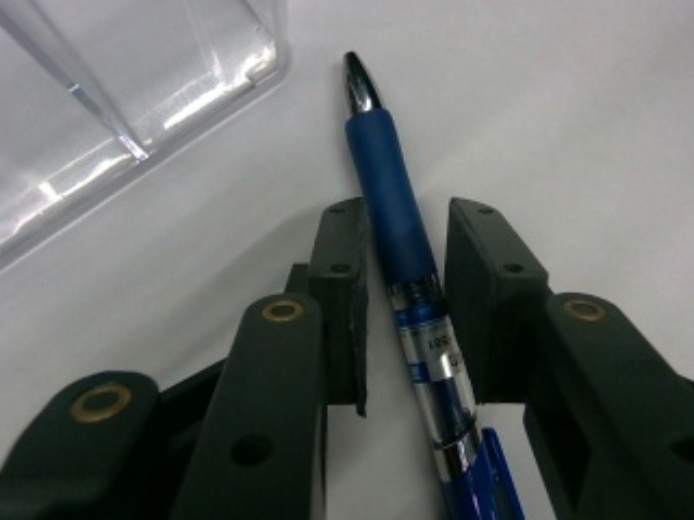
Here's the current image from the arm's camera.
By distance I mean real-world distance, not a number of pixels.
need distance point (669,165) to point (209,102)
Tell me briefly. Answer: The 3D distance between point (669,165) and point (209,102) comes to 12 centimeters.
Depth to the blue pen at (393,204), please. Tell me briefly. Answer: The blue pen at (393,204) sits 10 centimeters from the camera.
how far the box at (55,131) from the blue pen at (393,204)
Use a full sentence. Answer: The distance separating the box at (55,131) and the blue pen at (393,204) is roughly 8 centimeters.
